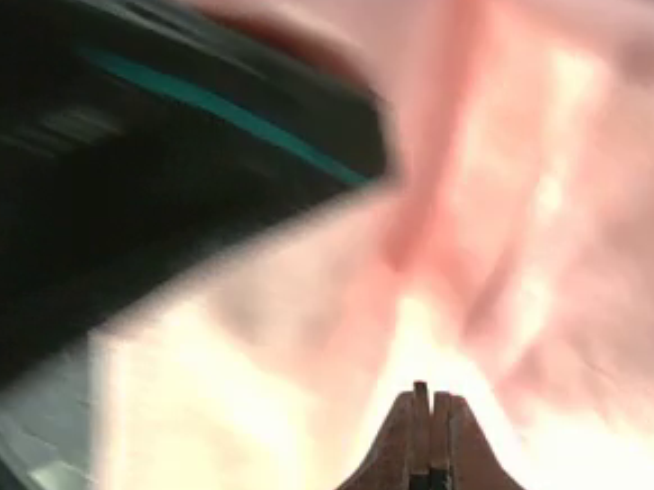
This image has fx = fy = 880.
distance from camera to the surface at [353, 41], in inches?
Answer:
4.9
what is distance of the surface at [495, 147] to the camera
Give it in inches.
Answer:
6.0
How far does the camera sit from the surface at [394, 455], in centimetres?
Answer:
11.2
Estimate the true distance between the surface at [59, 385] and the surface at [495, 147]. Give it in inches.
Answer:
8.1
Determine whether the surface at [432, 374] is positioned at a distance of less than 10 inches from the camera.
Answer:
yes
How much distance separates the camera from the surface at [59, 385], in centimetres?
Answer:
30.8
